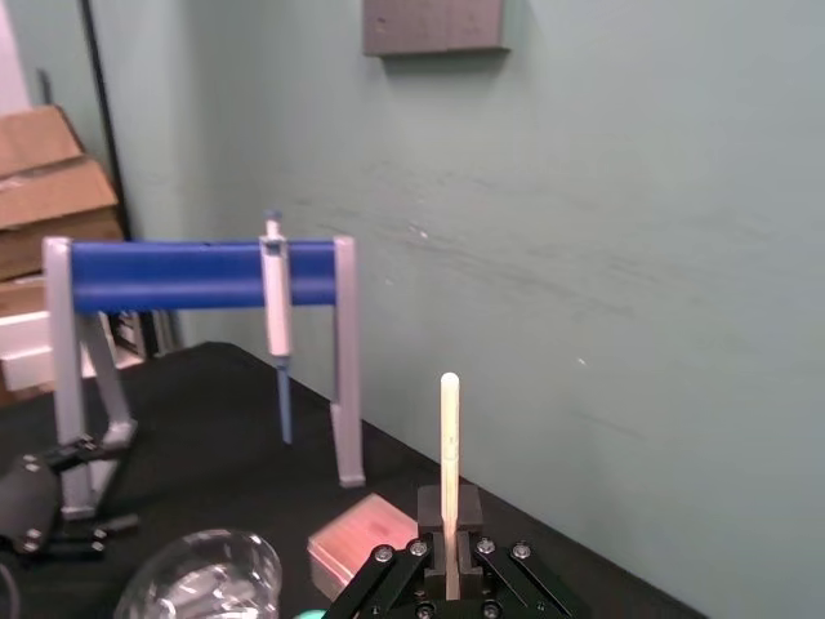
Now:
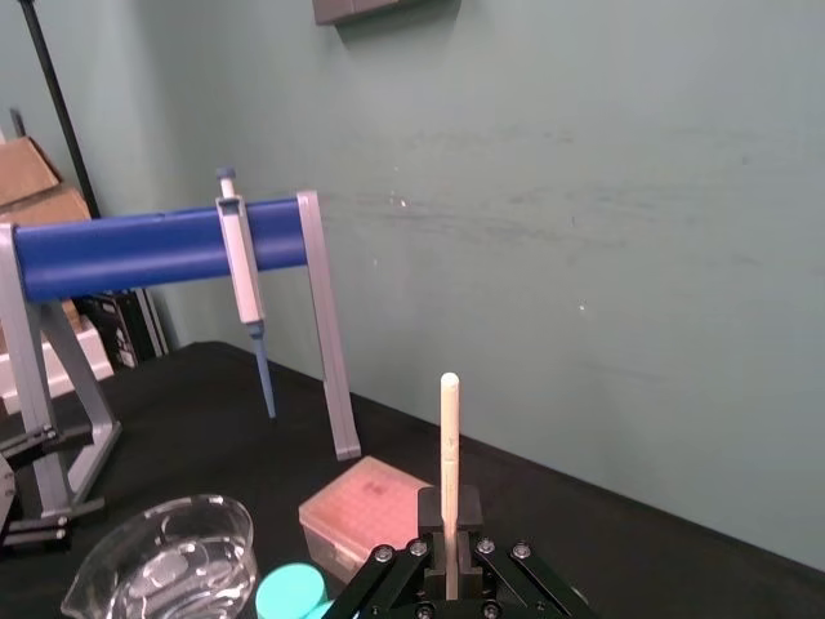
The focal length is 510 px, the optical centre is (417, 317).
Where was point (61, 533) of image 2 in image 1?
[98, 545]
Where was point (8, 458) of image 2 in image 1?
[52, 466]
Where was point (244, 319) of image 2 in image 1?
[274, 351]
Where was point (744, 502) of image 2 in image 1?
[709, 562]
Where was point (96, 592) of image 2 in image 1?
[137, 612]
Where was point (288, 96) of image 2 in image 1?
[324, 113]
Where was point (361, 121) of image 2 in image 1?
[393, 151]
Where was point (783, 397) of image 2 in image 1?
[757, 473]
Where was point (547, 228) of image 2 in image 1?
[559, 283]
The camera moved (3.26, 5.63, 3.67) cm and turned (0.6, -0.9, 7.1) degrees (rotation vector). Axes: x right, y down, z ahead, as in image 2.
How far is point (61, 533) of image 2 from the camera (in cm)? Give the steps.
Match in image 1: (98, 545)
Lens distortion: small
Corrected for the turn = (98, 545) rotated by (-0.6, 0.9, -7.1) degrees = (138, 586)
Disparity in x = 138 - 61 = 77 px
Pixels from centre = 138 - 417 = -279 px
Depth = (focal length · move right - pixels from centre · move ahead) / disparity = (510 · 3.26 - (-279) · 3.67) / 77 = (1662.6 - (-1023.93)) / 77 = 2686.53 / 77 = 34.9 cm
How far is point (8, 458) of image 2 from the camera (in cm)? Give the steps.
Match in image 1: (52, 466)
Lens distortion: small
Corrected for the turn = (52, 466) rotated by (-0.6, 0.9, -7.1) degrees = (84, 513)
Disparity in x = 84 - 8 = 76 px
Pixels from centre = 84 - 417 = -333 px
Depth = (focal length · move right - pixels from centre · move ahead) / disparity = (510 · 3.26 - (-333) · 3.67) / 76 = (1662.6 - (-1222.11)) / 76 = 2884.71 / 76 = 38.0 cm
